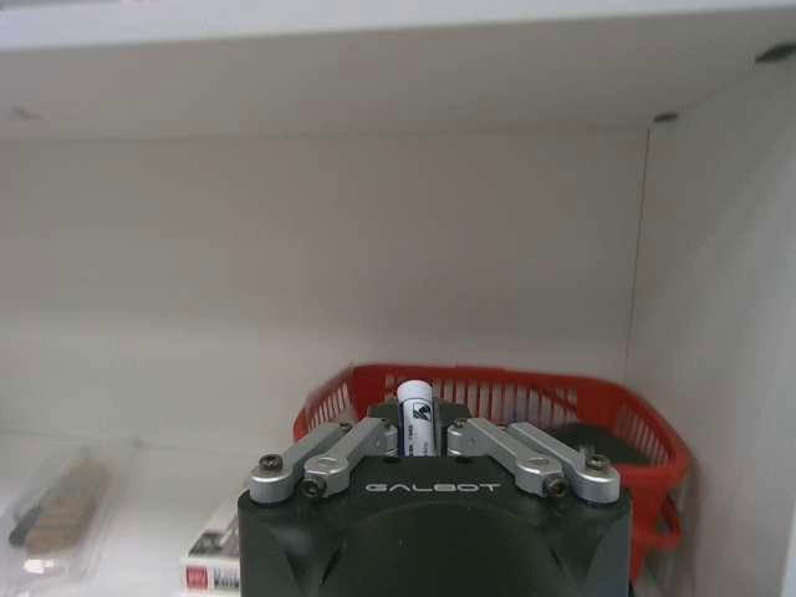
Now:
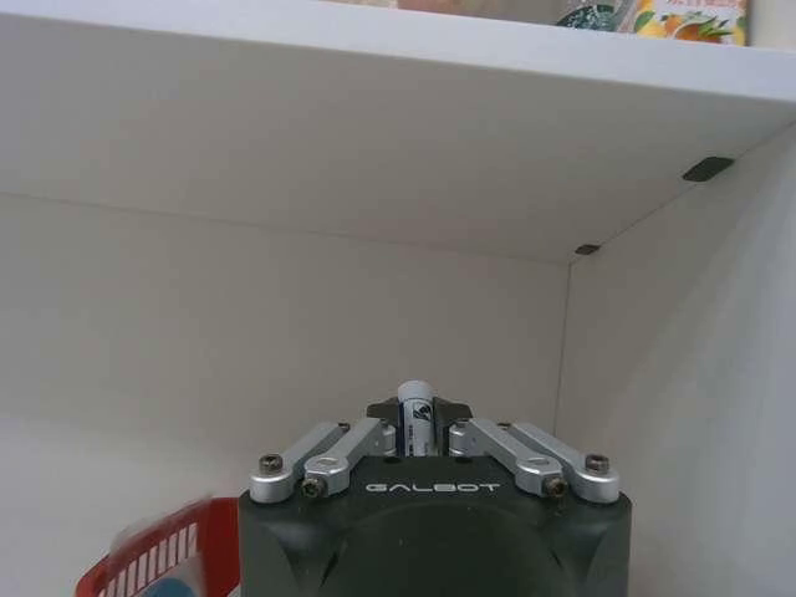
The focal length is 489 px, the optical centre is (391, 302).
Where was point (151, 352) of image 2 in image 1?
[283, 255]
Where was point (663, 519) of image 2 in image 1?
[717, 355]
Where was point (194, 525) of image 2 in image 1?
[345, 385]
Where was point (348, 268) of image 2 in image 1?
[437, 161]
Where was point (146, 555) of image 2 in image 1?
[326, 402]
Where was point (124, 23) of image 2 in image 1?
[265, 32]
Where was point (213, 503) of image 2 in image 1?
[356, 365]
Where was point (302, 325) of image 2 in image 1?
[403, 217]
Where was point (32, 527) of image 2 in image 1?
[229, 391]
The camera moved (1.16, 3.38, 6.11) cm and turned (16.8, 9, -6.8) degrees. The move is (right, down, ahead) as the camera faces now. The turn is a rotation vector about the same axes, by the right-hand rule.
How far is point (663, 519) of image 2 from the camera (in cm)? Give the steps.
In image 1: (717, 355)
Lens distortion: small
Without the rotation = (717, 355) rotated by (-16.8, -9, 6.8) degrees = (621, 533)
Disparity in x = 621 - 663 = -42 px
Pixels from centre = 621 - 391 = 230 px
Depth = (focal length × move right - pixels from centre × move ahead) / disparity = (489 × 1.16 - 230 × 6.11) / (-42) = (567.24 - 1405.3) / (-42) = -838.06 / (-42) = 20.0 cm
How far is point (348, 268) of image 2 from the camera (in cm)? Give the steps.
In image 1: (437, 161)
Lens distortion: small
Without the rotation = (437, 161) rotated by (-16.8, -9, 6.8) degrees = (367, 310)
Disparity in y = 310 - 268 = 42 px
Pixels from centre = 310 - 302 = 8 px
Depth = (focal length × move down - pixels from centre × move ahead) / disparity = (489 × 3.38 - 8 × 6.11) / 42 = (1652.82 - 48.88) / 42 = 1603.94 / 42 = 38.2 cm
